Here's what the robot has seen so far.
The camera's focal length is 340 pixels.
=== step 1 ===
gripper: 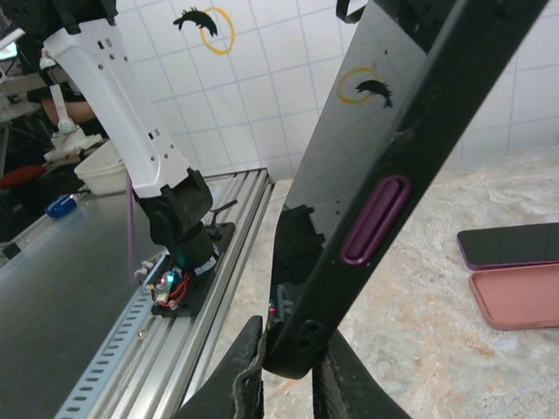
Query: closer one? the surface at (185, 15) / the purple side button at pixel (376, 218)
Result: the purple side button at pixel (376, 218)
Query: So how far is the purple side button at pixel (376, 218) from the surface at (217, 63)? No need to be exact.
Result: 68 cm
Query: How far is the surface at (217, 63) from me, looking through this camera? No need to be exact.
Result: 66 cm
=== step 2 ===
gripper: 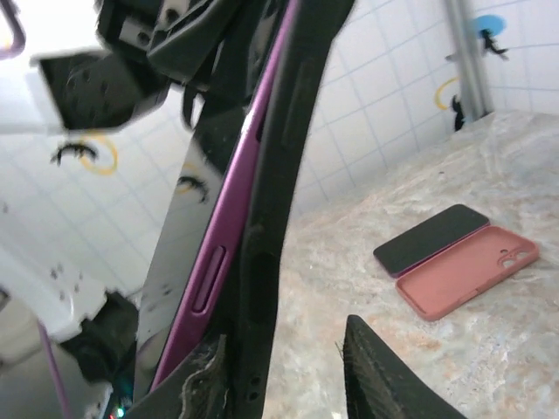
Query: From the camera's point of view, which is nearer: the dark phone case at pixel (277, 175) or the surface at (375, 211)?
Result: the dark phone case at pixel (277, 175)
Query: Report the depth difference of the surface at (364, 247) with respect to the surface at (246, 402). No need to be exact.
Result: 44 cm
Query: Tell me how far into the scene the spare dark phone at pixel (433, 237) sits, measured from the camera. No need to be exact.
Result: 46 cm
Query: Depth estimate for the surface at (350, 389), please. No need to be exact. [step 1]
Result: 6 cm
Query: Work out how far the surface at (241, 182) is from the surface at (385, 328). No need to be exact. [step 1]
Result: 48 cm
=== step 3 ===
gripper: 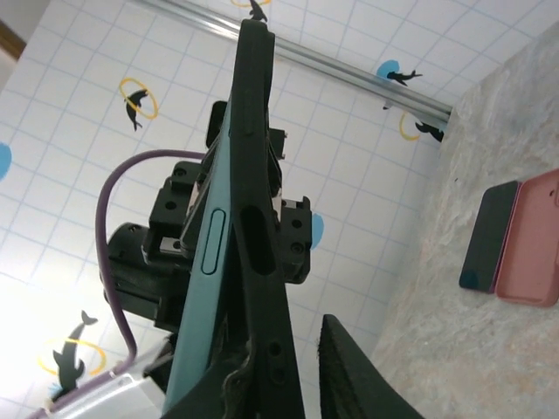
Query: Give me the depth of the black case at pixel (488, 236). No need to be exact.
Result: 44 cm
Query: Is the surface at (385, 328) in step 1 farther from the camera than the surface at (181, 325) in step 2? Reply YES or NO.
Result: YES
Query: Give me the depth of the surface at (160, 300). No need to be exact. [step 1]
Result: 45 cm
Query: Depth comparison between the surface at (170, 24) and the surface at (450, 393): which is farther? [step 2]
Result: the surface at (450, 393)
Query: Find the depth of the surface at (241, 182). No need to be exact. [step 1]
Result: 75 cm
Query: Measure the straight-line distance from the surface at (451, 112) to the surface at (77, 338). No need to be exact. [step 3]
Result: 93 cm
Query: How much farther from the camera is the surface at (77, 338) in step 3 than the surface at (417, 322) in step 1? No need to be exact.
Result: 34 cm
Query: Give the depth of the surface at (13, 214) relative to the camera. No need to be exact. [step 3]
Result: 71 cm
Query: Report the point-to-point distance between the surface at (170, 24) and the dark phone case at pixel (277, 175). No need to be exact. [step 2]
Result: 11 cm
